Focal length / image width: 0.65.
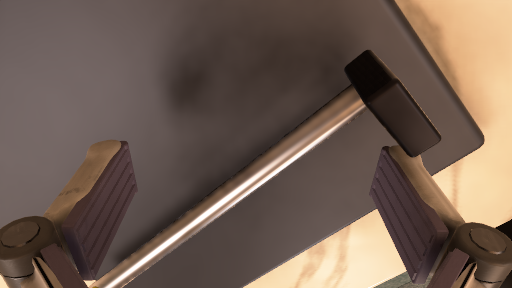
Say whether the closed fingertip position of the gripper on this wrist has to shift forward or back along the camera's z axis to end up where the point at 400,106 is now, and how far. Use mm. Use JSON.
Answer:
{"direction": "back", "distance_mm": 34}

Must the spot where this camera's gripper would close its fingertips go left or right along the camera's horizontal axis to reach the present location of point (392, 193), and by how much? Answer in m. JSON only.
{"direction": "right", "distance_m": 0.049}

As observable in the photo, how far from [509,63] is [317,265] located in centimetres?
16.9

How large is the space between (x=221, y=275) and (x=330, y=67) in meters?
0.15

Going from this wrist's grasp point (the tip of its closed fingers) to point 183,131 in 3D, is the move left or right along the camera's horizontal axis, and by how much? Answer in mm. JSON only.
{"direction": "left", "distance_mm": 34}

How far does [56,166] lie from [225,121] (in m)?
0.09

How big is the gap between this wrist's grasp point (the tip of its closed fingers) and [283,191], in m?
0.05

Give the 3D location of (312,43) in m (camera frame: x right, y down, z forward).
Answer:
(0.023, -0.041, 0.139)

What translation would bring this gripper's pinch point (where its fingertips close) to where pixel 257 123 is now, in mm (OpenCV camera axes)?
(1, -19, 24)

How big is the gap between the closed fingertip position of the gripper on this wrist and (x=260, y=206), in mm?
59

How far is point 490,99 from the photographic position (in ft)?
0.57

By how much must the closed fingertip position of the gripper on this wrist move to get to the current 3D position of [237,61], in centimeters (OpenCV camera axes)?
(-0.8, -4.4, 0.7)

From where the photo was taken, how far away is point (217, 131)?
0.531ft

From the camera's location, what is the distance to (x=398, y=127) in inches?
4.18

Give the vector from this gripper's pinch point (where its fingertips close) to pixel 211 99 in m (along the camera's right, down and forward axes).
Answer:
(-0.020, -0.029, 0.016)

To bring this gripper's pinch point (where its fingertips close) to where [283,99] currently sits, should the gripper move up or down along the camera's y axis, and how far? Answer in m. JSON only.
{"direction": "up", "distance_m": 0.029}

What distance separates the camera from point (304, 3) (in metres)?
0.13

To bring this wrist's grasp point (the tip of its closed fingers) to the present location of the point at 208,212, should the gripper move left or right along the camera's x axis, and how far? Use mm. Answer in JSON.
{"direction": "left", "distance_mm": 22}

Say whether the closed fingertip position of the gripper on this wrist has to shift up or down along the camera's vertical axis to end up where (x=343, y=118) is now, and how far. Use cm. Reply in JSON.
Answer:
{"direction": "up", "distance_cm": 1.9}

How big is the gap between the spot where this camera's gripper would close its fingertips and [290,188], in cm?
5.2
